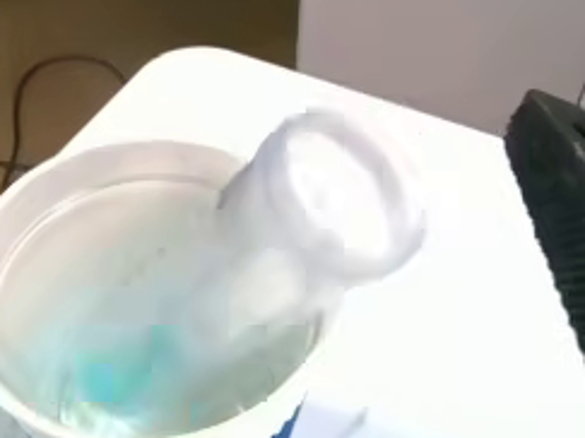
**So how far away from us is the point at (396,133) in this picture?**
31.0 cm.

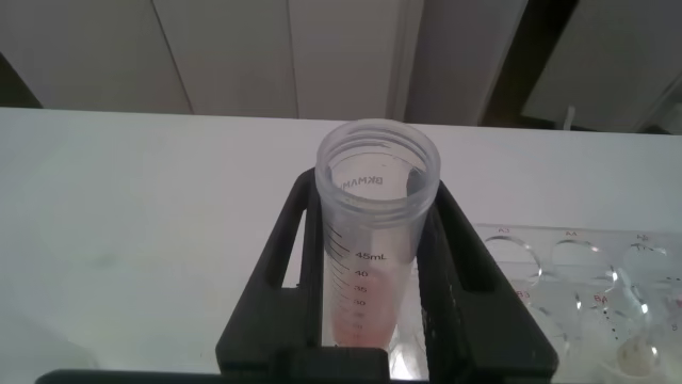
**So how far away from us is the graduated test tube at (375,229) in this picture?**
9.6 cm.

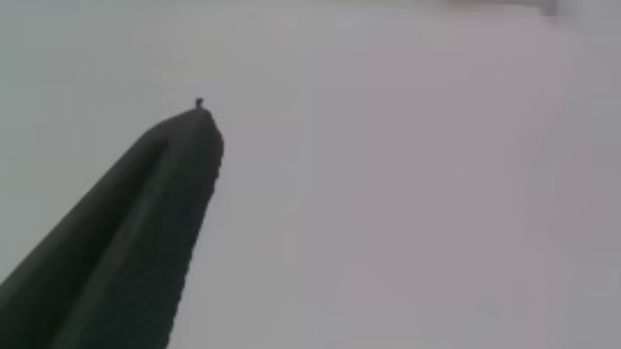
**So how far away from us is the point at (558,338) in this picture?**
26.8 cm.

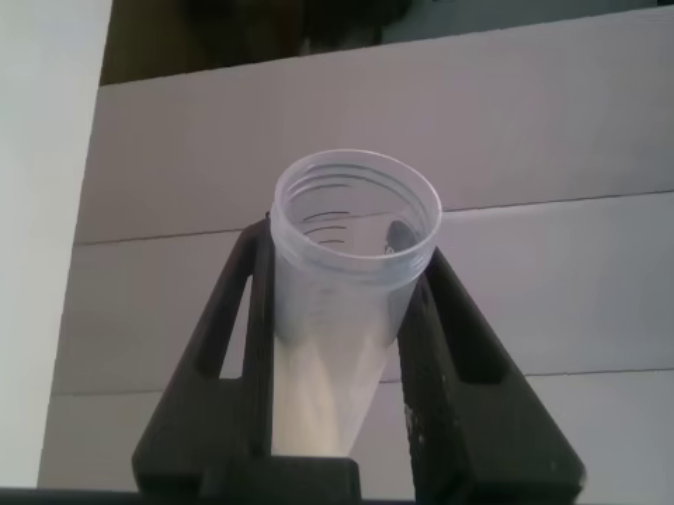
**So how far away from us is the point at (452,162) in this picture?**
113.0 cm.

